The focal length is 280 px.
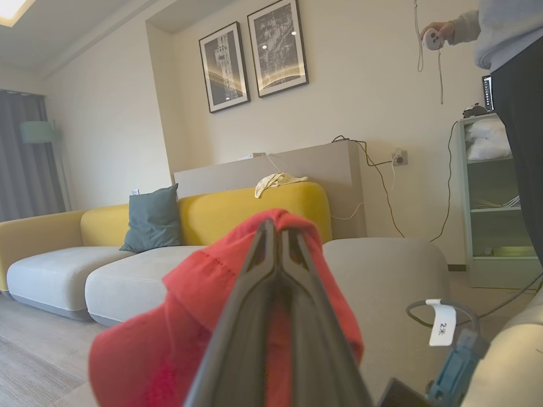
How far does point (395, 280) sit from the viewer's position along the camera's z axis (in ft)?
2.562

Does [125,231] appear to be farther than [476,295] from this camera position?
Yes

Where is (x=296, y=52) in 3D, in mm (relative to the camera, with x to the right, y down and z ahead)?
(158, -985, 1788)

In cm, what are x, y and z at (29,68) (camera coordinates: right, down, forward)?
(-239.9, -134.0, 274.1)

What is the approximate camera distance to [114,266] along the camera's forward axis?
4.865 ft

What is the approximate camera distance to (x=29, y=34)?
2258 millimetres

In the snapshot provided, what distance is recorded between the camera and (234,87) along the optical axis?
2.060 metres

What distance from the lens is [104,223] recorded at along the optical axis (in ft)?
7.291

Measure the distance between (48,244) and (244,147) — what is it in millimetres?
1728

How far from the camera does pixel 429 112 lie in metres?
1.465

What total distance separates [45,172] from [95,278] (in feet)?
7.076

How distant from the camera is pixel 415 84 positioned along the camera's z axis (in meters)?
1.482

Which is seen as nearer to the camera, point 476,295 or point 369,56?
point 476,295

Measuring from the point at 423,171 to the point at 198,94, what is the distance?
174.1 cm

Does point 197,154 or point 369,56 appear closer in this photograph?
point 369,56

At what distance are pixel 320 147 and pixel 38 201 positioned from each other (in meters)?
2.925

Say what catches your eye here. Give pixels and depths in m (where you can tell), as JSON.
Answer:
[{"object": "red clothing", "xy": [173, 323]}, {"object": "teal pillow", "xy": [153, 220], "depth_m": 1.801}, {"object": "seat", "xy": [385, 266], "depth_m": 0.892}]

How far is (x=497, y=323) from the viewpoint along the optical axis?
106.9cm
